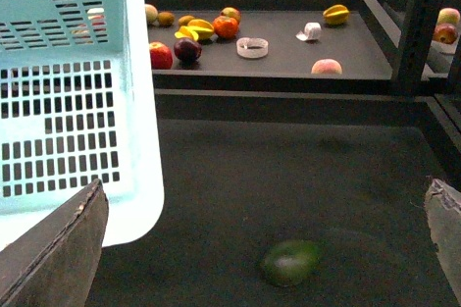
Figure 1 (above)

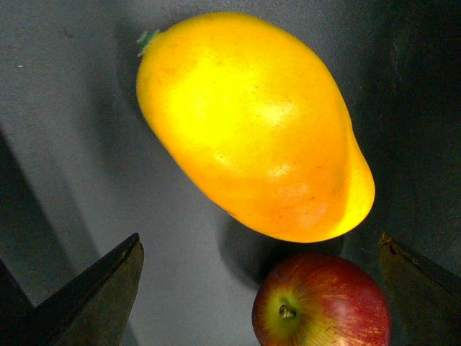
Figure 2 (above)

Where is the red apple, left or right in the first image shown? left
